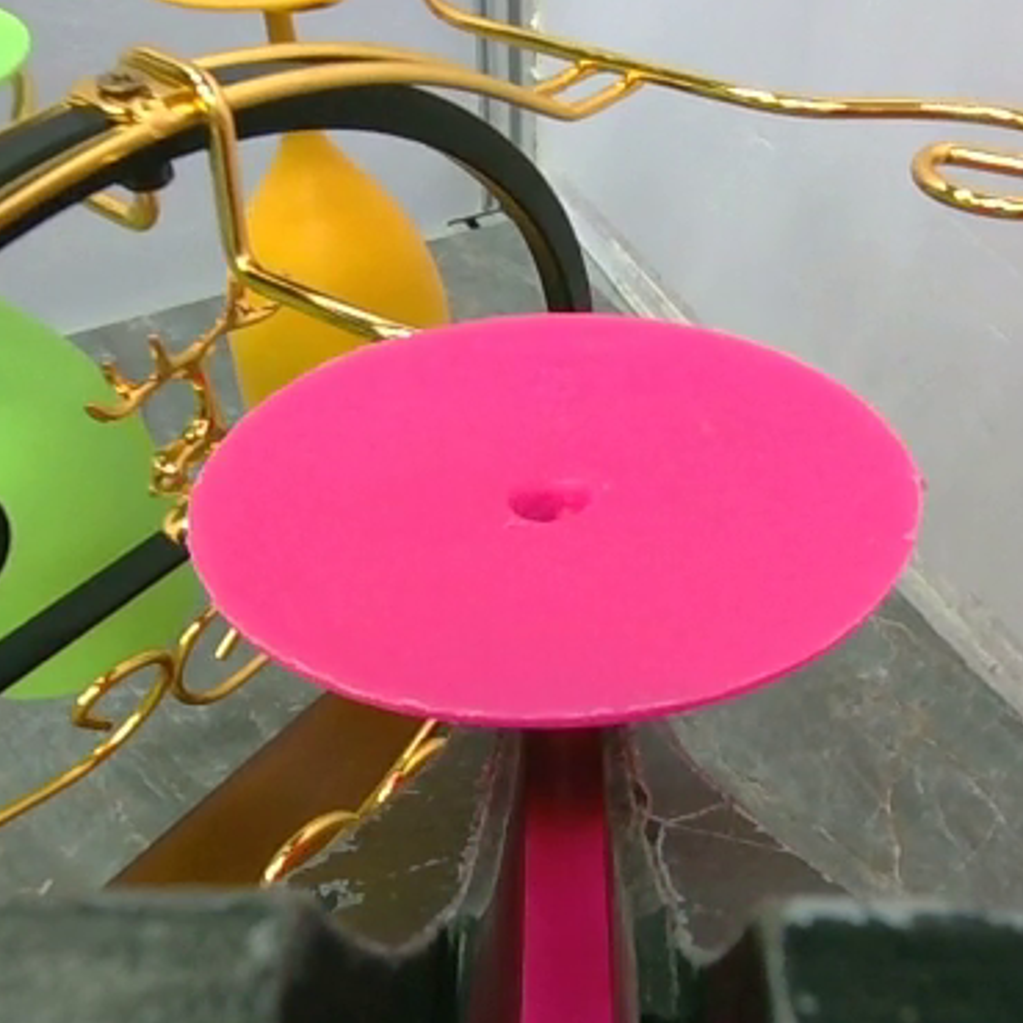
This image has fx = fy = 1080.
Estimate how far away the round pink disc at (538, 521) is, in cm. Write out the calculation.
Actual span ≈ 7.2 cm
Edge pixels: (192, 521), (916, 521)
Span in the image = 916 − 192 = 724 px
Depth = focal length × actual span / span in the image = 1080 × 7.2 / 724 = 10.7 cm
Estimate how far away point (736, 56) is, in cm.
49.6
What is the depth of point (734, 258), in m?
0.55
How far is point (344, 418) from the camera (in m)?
0.12
